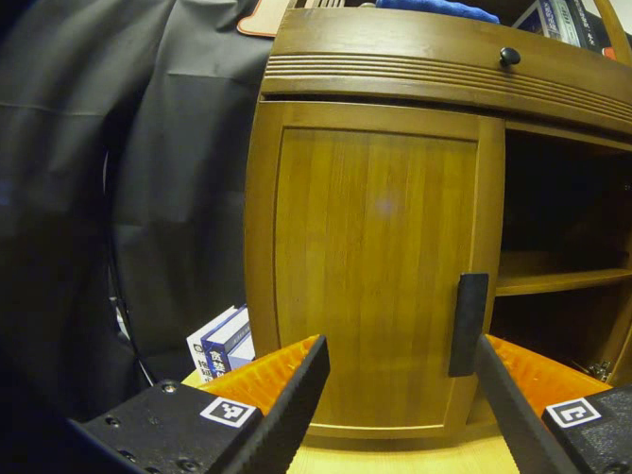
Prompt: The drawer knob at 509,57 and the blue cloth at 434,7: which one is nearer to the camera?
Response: drawer knob

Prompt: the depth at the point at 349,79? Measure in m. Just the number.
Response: 0.263

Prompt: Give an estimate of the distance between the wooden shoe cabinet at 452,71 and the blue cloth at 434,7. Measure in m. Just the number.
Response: 0.132

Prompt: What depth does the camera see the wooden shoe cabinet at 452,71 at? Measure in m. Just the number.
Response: 0.241

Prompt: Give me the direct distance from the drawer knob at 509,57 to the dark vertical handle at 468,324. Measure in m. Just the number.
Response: 0.331

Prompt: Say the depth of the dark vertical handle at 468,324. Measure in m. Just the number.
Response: 0.268

